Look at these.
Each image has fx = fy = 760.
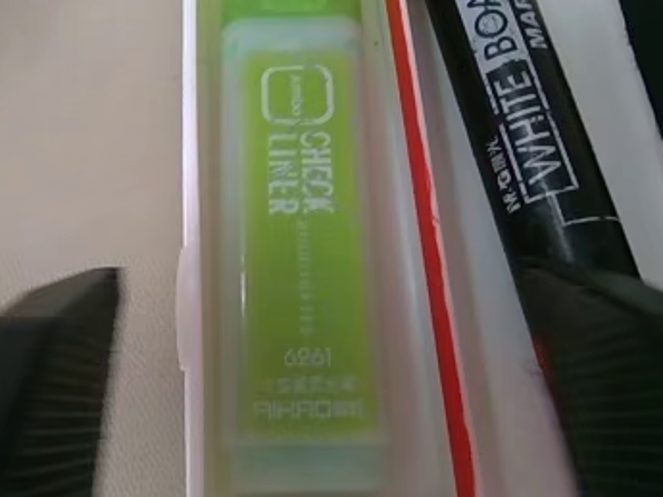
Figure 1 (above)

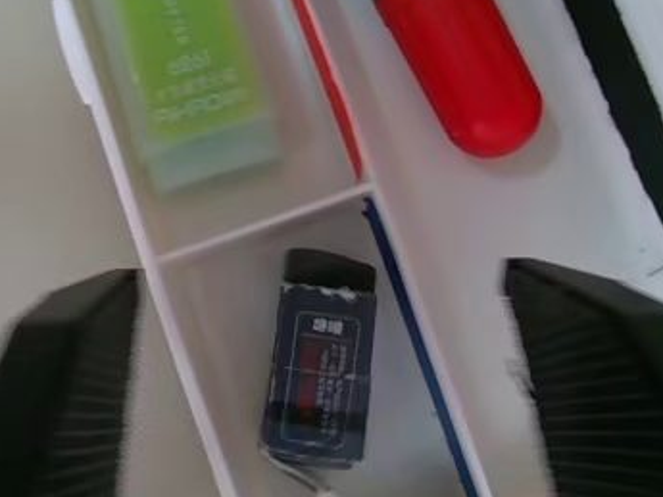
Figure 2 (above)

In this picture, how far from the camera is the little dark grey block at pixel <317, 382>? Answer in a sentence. The z-distance from the camera to the little dark grey block at pixel <317, 382> is 12.8 cm.
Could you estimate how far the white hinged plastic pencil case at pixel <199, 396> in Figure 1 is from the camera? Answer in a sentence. The camera depth at the white hinged plastic pencil case at pixel <199, 396> in Figure 1 is 11.2 cm.
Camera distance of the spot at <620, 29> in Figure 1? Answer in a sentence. From where the picture was taken, the spot at <620, 29> in Figure 1 is about 15.1 cm away.
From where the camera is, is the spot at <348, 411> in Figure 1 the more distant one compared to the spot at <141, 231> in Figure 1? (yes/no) no
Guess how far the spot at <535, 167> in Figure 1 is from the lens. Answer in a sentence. In camera coordinates, the spot at <535, 167> in Figure 1 has a depth of 12.5 cm.
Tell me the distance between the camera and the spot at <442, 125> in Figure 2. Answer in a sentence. The distance from the camera to the spot at <442, 125> in Figure 2 comes out to 13.9 cm.
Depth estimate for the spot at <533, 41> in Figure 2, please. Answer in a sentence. Judging by eye, the spot at <533, 41> in Figure 2 is 14.3 cm from the camera.
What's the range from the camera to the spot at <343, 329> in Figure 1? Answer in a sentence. Looking through the camera, the spot at <343, 329> in Figure 1 is about 11.5 cm away.
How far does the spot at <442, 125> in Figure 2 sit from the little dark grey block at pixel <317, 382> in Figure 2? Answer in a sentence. The little dark grey block at pixel <317, 382> in Figure 2 and the spot at <442, 125> in Figure 2 are 5.1 cm apart.
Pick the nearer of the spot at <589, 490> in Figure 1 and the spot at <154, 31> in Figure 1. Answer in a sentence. From the camera's viewpoint, the closer of the spot at <589, 490> in Figure 1 and the spot at <154, 31> in Figure 1 is the spot at <589, 490> in Figure 1.
